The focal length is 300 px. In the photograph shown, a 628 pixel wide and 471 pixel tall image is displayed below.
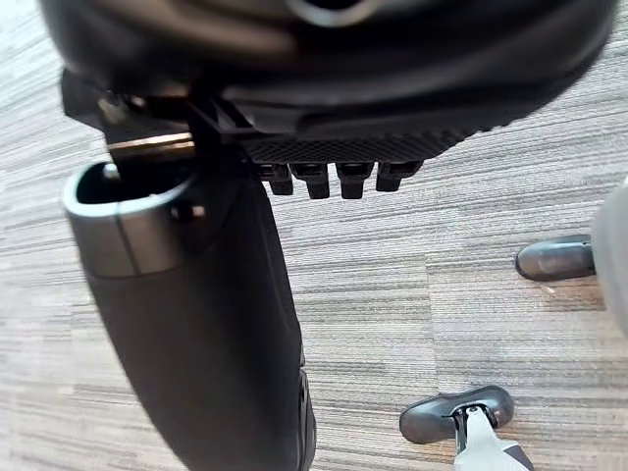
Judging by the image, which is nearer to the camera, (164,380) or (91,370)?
(164,380)

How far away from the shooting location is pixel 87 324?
2.490 feet

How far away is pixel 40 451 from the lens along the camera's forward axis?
777 mm

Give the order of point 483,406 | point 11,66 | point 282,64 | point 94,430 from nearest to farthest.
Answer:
point 282,64
point 483,406
point 94,430
point 11,66

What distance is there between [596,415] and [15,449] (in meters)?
1.398

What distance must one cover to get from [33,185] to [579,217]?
4.333 feet

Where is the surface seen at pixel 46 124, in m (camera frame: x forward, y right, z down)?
(0.847, -0.798, -0.336)

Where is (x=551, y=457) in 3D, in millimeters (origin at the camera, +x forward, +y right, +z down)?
(477, 378, 358)

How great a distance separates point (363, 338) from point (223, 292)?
574 mm

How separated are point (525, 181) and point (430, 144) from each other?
583 millimetres

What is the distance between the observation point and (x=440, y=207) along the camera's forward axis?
0.570m

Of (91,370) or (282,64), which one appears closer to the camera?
(282,64)

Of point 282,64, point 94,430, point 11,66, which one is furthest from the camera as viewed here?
point 11,66

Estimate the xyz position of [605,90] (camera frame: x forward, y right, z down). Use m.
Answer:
(0.509, 0.500, -0.262)

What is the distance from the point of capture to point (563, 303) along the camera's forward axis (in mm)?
494

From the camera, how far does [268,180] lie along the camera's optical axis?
0.330 feet

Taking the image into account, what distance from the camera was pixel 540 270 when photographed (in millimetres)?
496

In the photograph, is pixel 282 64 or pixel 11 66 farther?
pixel 11 66

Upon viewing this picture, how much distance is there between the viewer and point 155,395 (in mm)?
52

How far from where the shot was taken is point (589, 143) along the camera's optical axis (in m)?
0.511

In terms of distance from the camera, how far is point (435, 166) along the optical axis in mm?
579

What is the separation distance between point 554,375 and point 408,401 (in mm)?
244

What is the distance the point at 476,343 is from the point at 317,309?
0.298m
